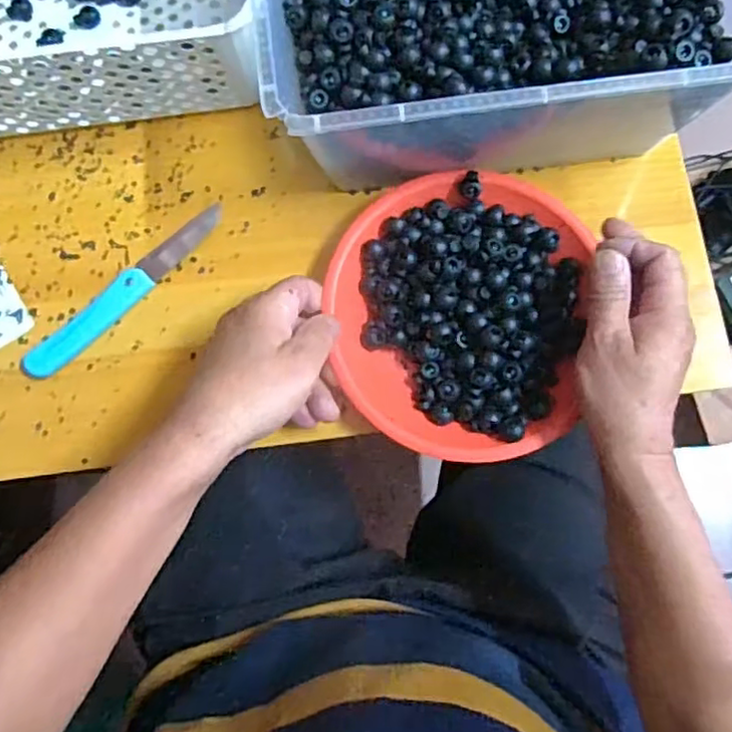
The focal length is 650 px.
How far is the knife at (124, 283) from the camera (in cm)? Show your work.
Edges: (27, 376), (221, 212)
True size across the line of sight ≈ 18.2 cm
Size in pixels = √((221 − 27)² + (376 − 212)²) = 254 px
Depth = focal length × true size / size in pixels = 650 × 18.2 / 254 = 46.6 cm
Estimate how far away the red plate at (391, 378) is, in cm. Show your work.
Edges: (457, 171), (457, 463)
True size across the line of sight ≈ 19.8 cm
Size in pixels = 463 − 171 = 292 px
Depth = focal length × true size / size in pixels = 650 × 19.8 / 292 = 44.1 cm
